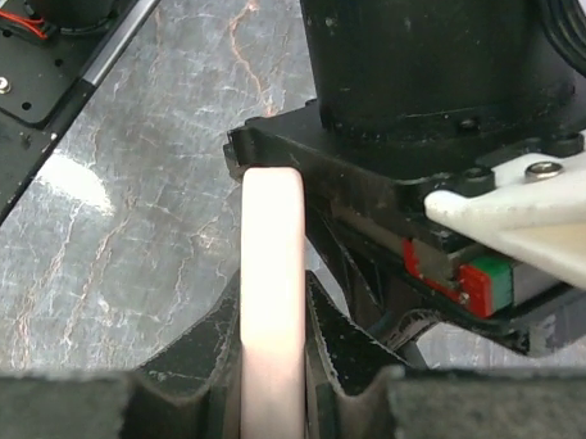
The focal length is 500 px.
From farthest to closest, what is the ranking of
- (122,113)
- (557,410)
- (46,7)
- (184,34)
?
(184,34)
(122,113)
(46,7)
(557,410)

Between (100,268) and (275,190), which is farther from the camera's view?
(100,268)

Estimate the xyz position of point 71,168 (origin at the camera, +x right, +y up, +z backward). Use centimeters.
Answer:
(-15.7, 3.6, -35.1)

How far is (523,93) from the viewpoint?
0.093 metres

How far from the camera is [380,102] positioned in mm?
100

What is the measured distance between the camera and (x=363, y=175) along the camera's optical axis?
92 mm

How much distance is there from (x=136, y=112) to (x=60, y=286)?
5.42 inches

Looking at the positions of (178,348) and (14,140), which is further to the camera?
(14,140)

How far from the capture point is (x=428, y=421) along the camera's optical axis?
0.107 ft

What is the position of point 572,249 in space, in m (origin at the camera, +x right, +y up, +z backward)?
(0.032, -0.003, -0.058)

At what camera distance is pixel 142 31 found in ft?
1.275

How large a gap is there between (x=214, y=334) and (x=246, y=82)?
1.097 ft

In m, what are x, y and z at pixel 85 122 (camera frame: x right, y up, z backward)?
(-0.151, 0.071, -0.361)

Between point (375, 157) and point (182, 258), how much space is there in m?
0.283

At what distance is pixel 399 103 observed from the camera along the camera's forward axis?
3.87 inches

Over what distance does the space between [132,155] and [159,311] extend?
0.376ft

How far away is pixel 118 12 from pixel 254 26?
0.358 ft

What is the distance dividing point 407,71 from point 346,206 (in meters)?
0.028

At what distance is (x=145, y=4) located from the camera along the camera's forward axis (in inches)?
15.49

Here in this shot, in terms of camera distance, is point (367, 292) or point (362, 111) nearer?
point (362, 111)

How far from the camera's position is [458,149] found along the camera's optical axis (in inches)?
3.52

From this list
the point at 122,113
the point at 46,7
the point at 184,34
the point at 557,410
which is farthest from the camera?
the point at 184,34

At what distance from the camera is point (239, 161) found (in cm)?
14.0
